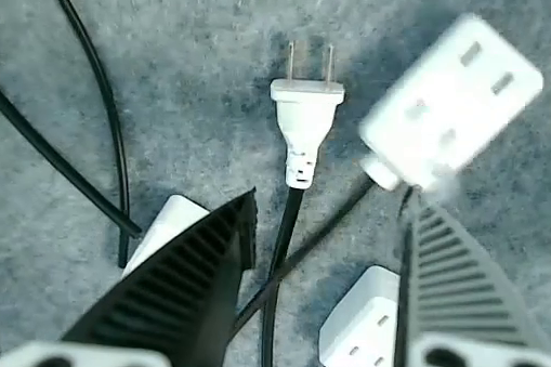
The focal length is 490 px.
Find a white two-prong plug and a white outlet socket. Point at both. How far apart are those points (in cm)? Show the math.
White two-prong plug: pixel (306, 93), depth ~ 16.3 cm
White outlet socket: pixel (450, 113), depth ~ 15.4 cm
Gap in the image plane ~ 4.5 cm
Depth gap = 16.3 - 15.4 = 0.9 cm
Total distance = sqrt(gap in the image plane**2 + depth gap**2) = sqrt(4.5**2 + 0.9**2) = 4.6 cm
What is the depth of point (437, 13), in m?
0.162
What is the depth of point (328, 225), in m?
0.196
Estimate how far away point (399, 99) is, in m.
0.155
